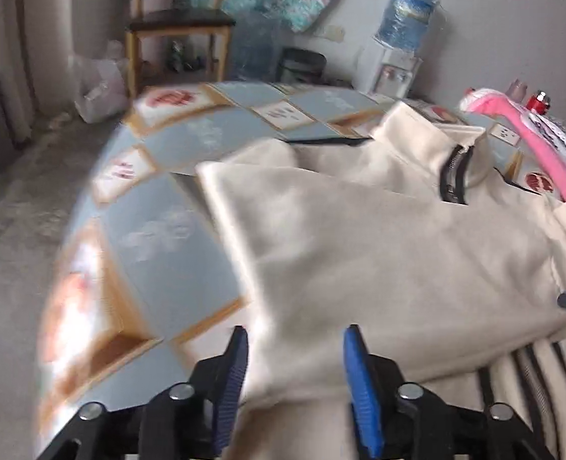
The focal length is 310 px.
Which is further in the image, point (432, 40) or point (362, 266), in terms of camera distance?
point (432, 40)

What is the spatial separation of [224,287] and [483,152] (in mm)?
349

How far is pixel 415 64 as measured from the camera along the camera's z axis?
4.830 ft

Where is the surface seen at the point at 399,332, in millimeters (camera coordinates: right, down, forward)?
(73, 63, 177)

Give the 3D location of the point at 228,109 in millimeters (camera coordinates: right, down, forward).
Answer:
(-67, -146, 353)

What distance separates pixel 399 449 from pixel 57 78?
1609 millimetres

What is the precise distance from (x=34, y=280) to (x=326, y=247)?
0.81 metres

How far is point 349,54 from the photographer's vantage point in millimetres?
1634

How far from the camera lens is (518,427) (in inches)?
1.83

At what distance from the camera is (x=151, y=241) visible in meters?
0.21

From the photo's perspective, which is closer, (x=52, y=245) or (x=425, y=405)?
(x=425, y=405)

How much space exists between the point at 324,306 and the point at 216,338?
0.222ft

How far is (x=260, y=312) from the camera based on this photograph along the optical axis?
0.550 ft

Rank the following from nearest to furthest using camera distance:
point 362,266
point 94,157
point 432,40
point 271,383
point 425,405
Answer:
point 425,405 < point 271,383 < point 362,266 < point 94,157 < point 432,40

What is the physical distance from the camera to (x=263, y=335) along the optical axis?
0.505 ft

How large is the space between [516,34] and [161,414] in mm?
2520

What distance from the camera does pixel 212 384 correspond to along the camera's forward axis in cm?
7.5

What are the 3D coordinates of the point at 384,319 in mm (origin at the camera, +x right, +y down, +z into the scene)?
(63, 55, 180)

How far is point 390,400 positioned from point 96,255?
21.3 centimetres

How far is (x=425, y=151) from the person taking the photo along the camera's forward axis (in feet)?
1.02

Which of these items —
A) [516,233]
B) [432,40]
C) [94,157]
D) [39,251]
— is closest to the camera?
[516,233]

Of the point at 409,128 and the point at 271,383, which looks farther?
the point at 409,128

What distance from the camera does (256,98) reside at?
1.268ft
